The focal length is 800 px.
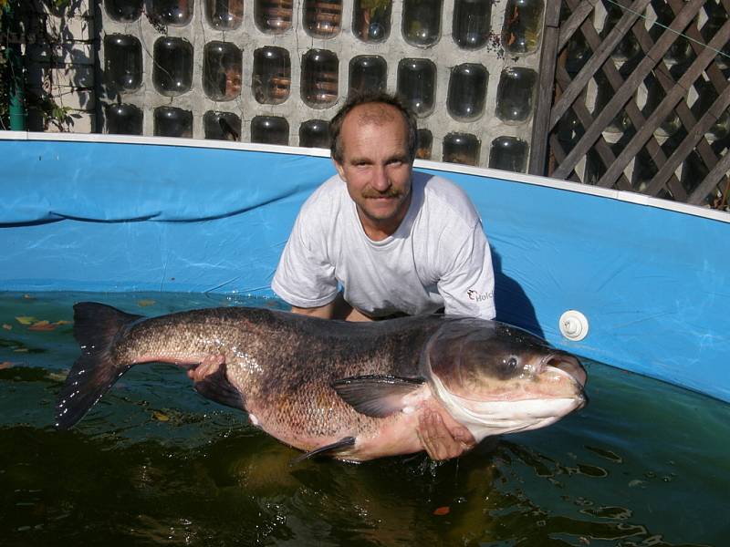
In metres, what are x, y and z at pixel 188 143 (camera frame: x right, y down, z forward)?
(-1.30, -0.96, 5.85)

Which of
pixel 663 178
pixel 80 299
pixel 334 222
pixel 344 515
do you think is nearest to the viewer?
pixel 344 515

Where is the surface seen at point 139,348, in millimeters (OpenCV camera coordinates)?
(-941, 314, 3314)

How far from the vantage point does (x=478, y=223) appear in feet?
12.4

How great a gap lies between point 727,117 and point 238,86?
4.45 m

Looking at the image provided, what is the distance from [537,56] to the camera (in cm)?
716

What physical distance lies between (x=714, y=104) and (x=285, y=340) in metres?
5.10

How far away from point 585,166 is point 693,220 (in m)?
2.73

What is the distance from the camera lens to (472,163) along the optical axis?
24.2ft

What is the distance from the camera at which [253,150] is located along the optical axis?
19.0 ft

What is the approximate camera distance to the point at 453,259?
371 centimetres

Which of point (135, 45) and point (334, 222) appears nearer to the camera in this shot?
point (334, 222)

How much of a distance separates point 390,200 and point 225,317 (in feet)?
2.90

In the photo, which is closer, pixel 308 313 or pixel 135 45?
pixel 308 313

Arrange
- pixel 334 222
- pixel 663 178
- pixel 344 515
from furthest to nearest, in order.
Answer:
pixel 663 178
pixel 334 222
pixel 344 515

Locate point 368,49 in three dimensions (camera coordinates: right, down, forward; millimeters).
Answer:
(29, -2036, 7230)

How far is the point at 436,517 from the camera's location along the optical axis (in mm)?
3180

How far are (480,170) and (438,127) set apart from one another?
78.0 inches

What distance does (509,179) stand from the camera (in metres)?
5.35

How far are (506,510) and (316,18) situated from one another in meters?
5.32

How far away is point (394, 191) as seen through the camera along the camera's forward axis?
354 centimetres

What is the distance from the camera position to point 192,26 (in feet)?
24.1

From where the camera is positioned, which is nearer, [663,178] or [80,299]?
[80,299]
